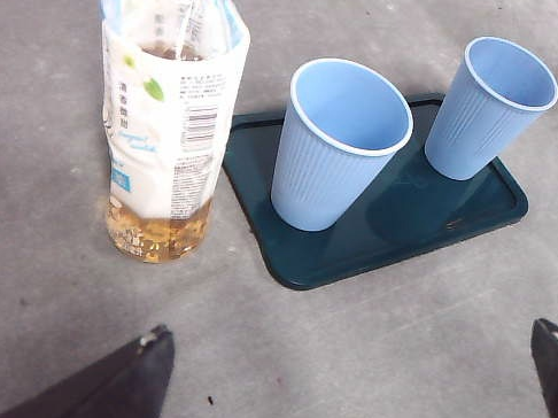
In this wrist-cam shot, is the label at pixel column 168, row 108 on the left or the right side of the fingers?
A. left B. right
A
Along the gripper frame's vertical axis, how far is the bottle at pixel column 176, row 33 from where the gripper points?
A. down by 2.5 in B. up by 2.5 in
B
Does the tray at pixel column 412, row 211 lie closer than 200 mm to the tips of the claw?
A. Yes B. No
B
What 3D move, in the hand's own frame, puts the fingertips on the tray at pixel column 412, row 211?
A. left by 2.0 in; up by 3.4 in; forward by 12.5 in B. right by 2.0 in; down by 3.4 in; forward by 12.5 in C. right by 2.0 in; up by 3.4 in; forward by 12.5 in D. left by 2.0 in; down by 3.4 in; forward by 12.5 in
B
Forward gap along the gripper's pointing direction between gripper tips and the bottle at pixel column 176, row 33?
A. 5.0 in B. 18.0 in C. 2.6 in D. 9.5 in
A
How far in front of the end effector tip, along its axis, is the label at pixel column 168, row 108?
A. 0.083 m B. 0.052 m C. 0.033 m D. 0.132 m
D
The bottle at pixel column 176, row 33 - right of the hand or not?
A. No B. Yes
A
